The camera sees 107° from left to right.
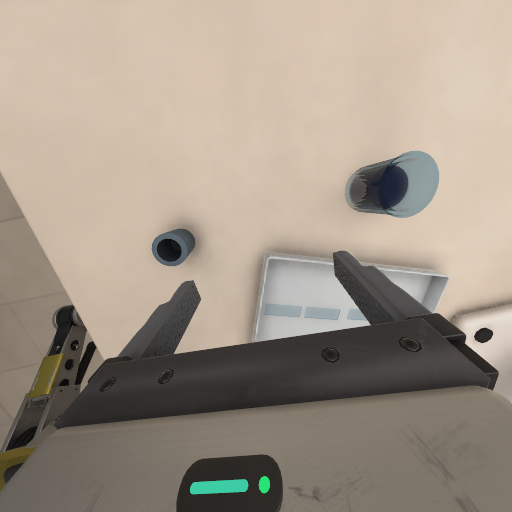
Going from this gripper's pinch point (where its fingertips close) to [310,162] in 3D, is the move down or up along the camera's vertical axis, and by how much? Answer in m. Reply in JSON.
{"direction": "up", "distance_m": 0.175}

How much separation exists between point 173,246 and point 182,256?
0.07m

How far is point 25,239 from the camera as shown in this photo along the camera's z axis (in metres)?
1.04

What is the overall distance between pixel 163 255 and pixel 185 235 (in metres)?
0.04

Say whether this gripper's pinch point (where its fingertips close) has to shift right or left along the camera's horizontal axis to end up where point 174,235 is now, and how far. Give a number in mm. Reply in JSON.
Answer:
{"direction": "left", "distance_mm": 124}

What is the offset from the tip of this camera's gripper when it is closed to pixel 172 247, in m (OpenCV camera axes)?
(-0.153, -0.032, 0.184)

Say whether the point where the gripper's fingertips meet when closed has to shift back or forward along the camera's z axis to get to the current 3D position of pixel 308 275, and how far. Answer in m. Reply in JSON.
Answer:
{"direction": "forward", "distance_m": 0.221}

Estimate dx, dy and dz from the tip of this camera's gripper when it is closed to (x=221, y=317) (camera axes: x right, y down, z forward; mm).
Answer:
(-76, 109, 237)

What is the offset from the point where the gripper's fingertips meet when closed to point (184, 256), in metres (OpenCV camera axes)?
(-0.113, -0.016, 0.133)

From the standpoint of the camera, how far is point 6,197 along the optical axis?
980mm

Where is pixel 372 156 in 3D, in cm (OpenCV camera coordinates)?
(20.0, -17.1, 32.4)

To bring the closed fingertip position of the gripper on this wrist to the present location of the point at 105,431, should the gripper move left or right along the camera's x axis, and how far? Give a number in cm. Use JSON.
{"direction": "left", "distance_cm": 4.3}

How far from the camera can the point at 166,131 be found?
291 millimetres

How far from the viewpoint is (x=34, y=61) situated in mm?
257

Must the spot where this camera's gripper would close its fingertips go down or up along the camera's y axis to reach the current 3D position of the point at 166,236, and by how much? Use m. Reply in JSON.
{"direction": "up", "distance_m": 0.045}

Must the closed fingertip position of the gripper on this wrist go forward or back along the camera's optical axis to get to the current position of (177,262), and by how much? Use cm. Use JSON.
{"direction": "forward", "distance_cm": 13.4}

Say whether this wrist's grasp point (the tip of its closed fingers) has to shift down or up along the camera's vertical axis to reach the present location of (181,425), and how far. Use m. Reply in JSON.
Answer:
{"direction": "down", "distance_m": 0.023}

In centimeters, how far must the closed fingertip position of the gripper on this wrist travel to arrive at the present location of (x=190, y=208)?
23.2

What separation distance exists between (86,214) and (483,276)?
0.79m

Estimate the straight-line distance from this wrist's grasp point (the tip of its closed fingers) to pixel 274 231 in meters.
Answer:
0.21
